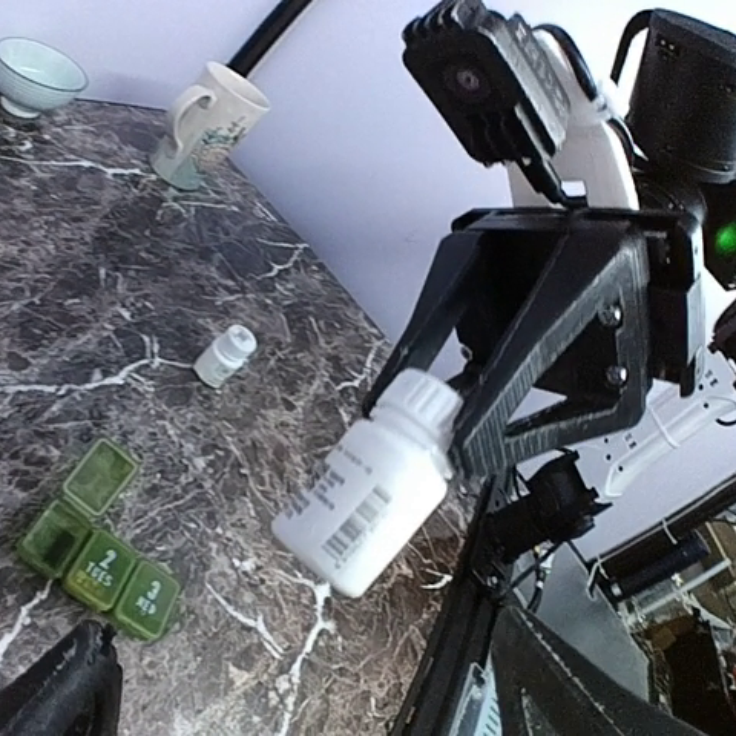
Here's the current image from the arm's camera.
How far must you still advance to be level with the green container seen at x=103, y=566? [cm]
12.2 cm.
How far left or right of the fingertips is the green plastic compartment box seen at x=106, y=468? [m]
0.106 m to the left.
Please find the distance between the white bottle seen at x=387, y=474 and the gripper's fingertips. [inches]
2.0 in.
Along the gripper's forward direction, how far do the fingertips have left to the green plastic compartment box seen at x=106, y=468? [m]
0.162 m.
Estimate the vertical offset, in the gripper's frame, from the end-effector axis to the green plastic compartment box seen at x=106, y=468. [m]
0.071 m down.
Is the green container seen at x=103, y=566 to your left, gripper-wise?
Yes.
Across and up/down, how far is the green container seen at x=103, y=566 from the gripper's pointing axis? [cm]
10.3 cm to the left / 10.7 cm down.
